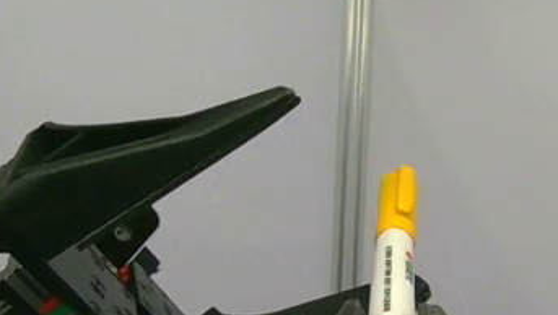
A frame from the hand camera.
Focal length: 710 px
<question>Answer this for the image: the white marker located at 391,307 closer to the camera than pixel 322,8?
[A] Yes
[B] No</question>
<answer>[A] Yes</answer>
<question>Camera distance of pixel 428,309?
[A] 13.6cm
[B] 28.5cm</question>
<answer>[A] 13.6cm</answer>
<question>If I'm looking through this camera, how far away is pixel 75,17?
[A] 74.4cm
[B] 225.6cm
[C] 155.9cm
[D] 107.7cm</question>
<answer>[A] 74.4cm</answer>
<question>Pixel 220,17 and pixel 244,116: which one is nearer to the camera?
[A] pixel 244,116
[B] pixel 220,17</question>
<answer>[A] pixel 244,116</answer>
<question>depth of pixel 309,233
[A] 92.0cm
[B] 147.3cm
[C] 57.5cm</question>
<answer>[A] 92.0cm</answer>
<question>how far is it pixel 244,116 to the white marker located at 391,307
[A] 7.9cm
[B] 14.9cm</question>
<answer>[A] 7.9cm</answer>
